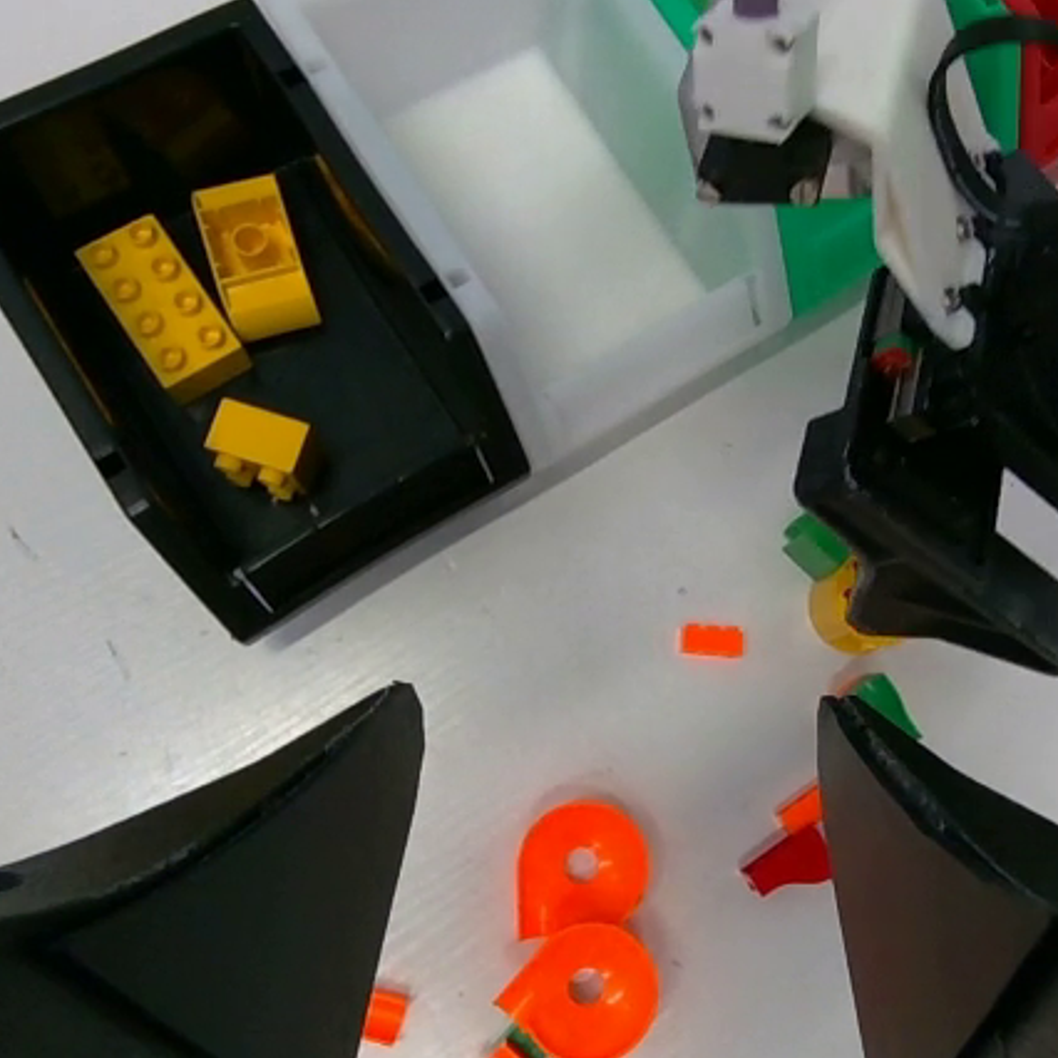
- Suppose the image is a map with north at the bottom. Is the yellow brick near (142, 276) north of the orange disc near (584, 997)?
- no
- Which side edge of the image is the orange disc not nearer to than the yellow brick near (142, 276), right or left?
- left
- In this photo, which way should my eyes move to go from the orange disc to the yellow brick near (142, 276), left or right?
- left
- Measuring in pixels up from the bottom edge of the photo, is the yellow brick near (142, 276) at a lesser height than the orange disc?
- no
